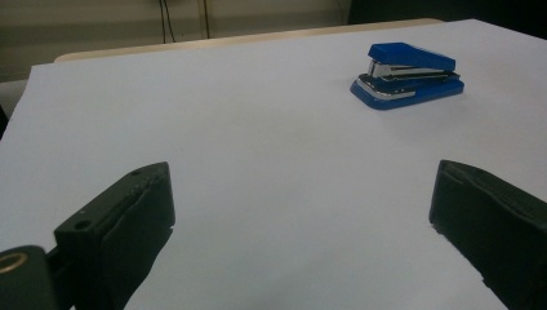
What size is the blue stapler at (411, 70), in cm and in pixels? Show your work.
Actual size ≈ 11.6 cm
Edges: (353, 82), (454, 62)
Size in the image = √((454 − 353)² + (82 − 62)²) = 103 px
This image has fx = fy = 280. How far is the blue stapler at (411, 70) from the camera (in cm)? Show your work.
Distance from the camera = focal length × actual size ÷ size in the image = 280 × 11.6 ÷ 103 = 31.5 cm
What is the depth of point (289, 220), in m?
0.184
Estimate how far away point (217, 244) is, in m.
0.168
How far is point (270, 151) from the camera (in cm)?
23.7
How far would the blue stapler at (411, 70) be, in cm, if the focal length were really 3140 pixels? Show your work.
Distance from the camera = focal length × actual size ÷ size in the image = 3140 × 11.6 ÷ 103 = 353.6 cm
